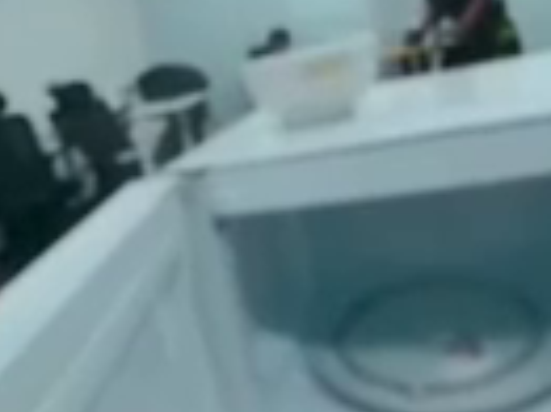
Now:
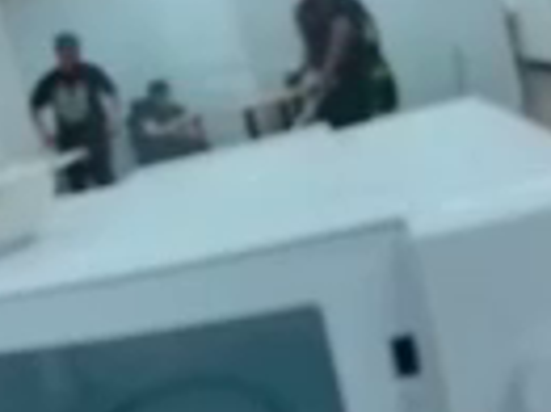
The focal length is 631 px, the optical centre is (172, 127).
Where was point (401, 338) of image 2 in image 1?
out of view
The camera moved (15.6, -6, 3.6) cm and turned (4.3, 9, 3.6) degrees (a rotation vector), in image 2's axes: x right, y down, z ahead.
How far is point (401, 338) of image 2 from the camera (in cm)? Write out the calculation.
In image 1: out of view, so can't triangulate
Depth by eye ≈ 27.3 cm
